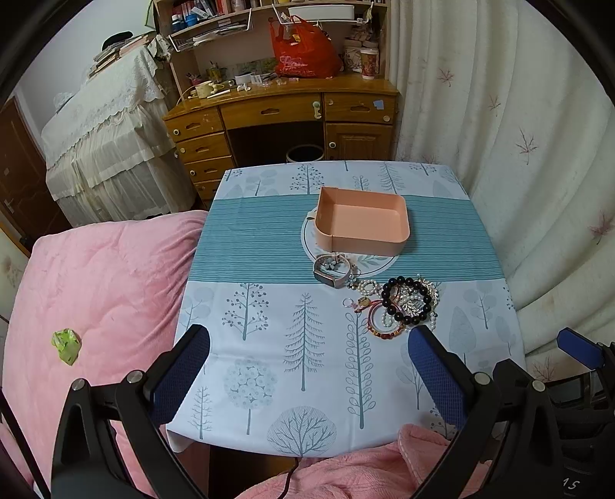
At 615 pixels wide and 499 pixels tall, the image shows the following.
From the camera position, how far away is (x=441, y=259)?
0.41 meters

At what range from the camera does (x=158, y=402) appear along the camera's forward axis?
6.1 centimetres

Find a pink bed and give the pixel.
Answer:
(96, 291)

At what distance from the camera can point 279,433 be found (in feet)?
0.92

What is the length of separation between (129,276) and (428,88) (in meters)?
1.14

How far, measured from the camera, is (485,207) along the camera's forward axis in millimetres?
440

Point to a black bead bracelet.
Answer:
[407,303]

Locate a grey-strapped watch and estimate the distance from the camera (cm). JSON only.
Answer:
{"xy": [331, 270], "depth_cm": 42.4}

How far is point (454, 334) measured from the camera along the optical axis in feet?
1.09

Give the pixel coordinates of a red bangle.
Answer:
(381, 324)

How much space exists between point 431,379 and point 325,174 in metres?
0.56

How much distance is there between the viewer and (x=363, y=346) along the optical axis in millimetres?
346

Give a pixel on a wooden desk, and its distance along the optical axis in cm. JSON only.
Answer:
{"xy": [284, 115], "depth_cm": 95.1}

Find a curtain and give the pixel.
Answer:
(538,192)

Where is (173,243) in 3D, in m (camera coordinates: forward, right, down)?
(0.660, -0.415, -0.053)

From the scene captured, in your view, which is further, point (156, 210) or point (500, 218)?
point (156, 210)

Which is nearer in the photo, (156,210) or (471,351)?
(471,351)

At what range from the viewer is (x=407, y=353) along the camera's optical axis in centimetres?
33.0

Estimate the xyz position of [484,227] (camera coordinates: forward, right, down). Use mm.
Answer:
(453, 434, -80)

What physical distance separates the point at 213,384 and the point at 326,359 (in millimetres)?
189

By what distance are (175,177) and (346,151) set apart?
101.8 centimetres

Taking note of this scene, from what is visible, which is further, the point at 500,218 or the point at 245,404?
the point at 500,218

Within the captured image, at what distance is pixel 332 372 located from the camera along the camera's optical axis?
1.077 feet
